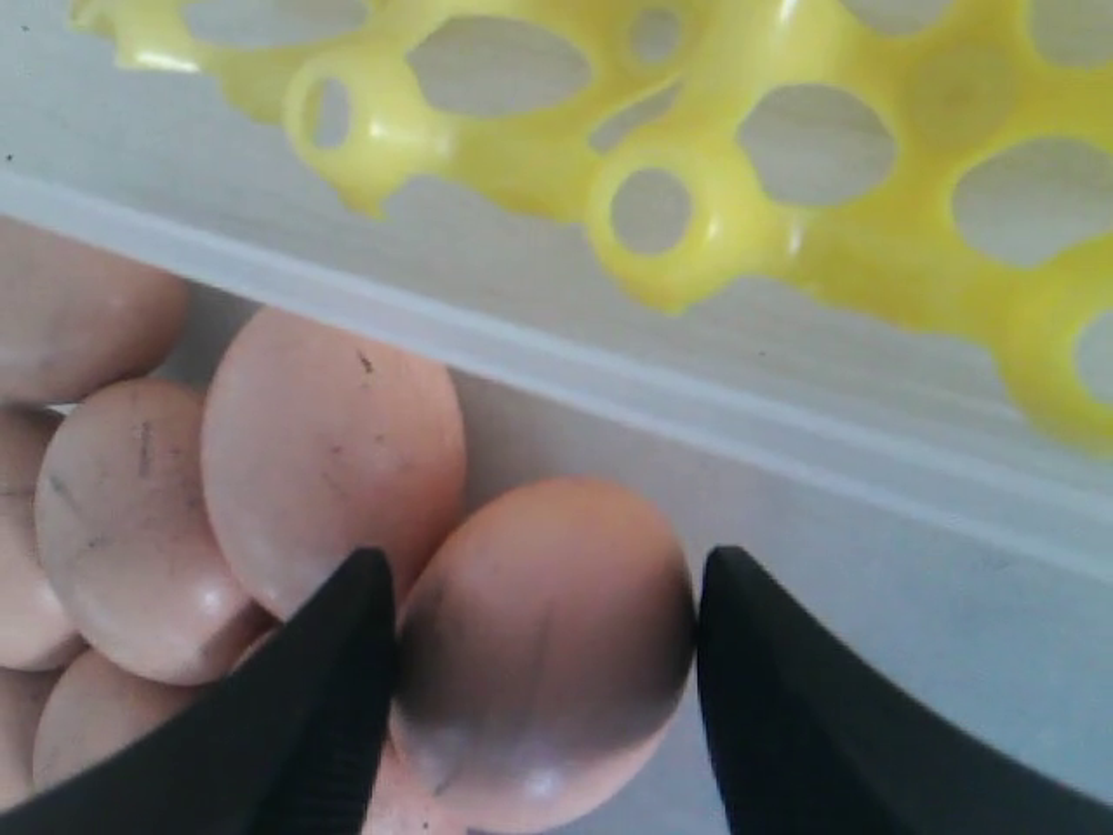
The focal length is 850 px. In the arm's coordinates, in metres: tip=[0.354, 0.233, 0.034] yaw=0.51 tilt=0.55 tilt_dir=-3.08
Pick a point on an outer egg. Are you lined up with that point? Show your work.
Outer egg: pixel (538, 644)
Going straight down, the gripper lands at: (550, 609)
Offset right in the picture ≈ 0.004 m
Offset up in the picture ≈ 0.000 m
Picture right, in the arm's axes = (cos(yaw), sin(yaw)) = (cos(0.51), sin(0.51)) = (0.873, 0.488)
Picture up, in the arm's axes = (-sin(yaw), cos(yaw)) = (-0.488, 0.873)
Move = offset right · picture right + offset up · picture up = 0.004 · (0.873, 0.488) + 0.000 · (-0.488, 0.873) = (0.003, 0.002) m
Goal = tip + move = (0.354, 0.233) + (0.003, 0.002) = (0.357, 0.235) m
Distance to move = √(0.003² + 0.002²) = 0.004 m
Lined up (within 0.02 m)? 0.004 < 0.02, so yes
